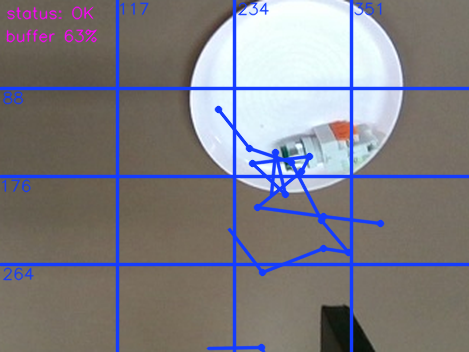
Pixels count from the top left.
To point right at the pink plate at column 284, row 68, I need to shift 9.5 centimetres right and 6.0 centimetres up.
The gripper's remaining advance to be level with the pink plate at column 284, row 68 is 34.0 centimetres.
